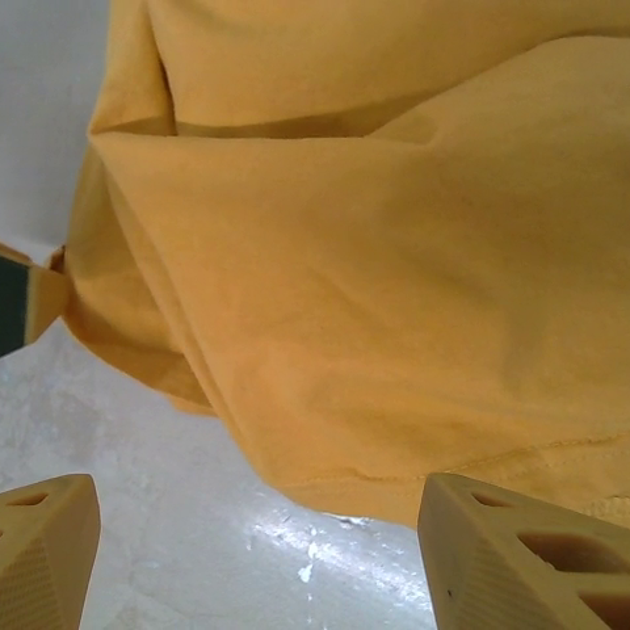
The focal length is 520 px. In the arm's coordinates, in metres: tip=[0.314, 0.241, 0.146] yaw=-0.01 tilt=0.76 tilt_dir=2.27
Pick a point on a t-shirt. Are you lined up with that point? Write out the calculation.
T-shirt: pixel (391, 263)
Where the gripper would land, going straight down: (404, 434)
Gap right in the picture: about 0.003 m
Gap up in the picture: about 0.054 m
Picture right, in the arm's axes = (cos(yaw), sin(yaw)) = (cos(-0.01), sin(-0.01)) = (1.000, -0.010)
Picture up, in the arm's axes = (-sin(yaw), cos(yaw)) = (0.010, 1.000)
Move = gap right * picture right + gap up * picture up = 0.003 * (1.000, -0.010) + 0.054 * (0.010, 1.000) = (0.004, 0.054) m
New position = tip + move = (0.314, 0.241) + (0.004, 0.054) = (0.318, 0.295) m
Length of the move = sqrt(0.004^2 + 0.054^2) = 0.054 m
Lined up (within 0.02 m)? 0.054 >= 0.02, so no
